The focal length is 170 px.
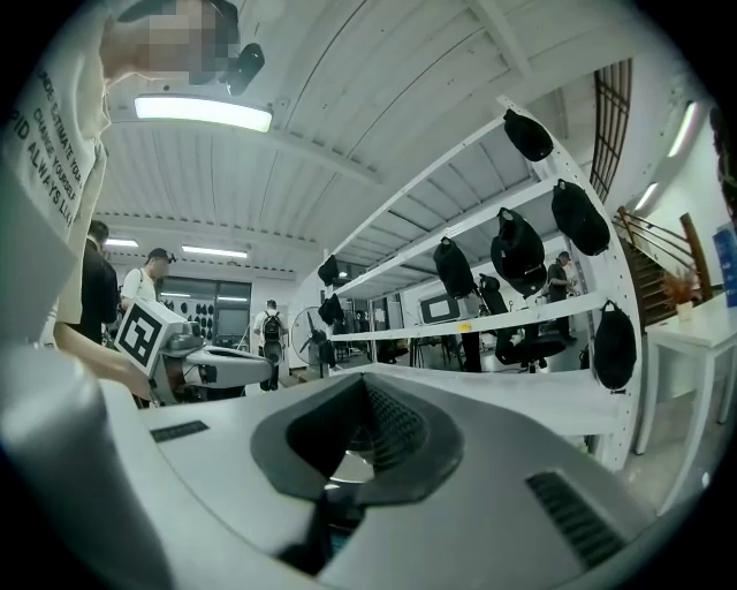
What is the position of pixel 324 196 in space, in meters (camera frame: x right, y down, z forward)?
(-0.583, -1.336, 2.278)

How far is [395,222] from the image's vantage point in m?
1.351

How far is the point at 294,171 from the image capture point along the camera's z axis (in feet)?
5.825

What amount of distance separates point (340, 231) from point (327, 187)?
944mm

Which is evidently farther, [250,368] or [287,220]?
[287,220]

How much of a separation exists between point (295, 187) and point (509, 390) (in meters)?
2.869

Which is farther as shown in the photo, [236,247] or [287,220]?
[236,247]

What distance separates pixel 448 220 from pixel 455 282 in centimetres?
96.0

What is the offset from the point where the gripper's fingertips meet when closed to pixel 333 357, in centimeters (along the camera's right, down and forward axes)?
(-30.7, 61.7, 153.8)

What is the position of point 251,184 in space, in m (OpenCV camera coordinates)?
(-1.471, -1.365, 1.824)

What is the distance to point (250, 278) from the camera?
4.241 metres

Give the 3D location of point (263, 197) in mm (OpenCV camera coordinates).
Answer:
(-1431, -1300, 2078)

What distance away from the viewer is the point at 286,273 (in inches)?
189.91

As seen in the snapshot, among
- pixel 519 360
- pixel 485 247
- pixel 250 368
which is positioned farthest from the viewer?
pixel 519 360

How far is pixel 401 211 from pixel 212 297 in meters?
4.920

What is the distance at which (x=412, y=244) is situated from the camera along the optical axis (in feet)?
5.585

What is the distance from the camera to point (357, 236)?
1.482 m

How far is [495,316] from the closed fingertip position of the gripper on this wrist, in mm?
678

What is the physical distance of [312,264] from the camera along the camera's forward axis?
4.238 m

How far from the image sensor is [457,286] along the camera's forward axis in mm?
669

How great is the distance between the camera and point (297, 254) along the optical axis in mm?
3901

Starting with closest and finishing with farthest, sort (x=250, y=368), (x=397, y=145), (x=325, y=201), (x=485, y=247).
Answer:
(x=250, y=368) < (x=485, y=247) < (x=397, y=145) < (x=325, y=201)

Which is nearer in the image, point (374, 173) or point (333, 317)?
point (333, 317)

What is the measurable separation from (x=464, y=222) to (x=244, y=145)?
2179 mm

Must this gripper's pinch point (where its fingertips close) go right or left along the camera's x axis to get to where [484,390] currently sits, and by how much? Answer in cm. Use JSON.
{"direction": "right", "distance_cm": 67.9}

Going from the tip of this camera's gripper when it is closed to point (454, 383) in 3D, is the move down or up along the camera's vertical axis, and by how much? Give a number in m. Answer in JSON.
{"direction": "down", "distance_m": 0.563}

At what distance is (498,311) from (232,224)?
3.911m
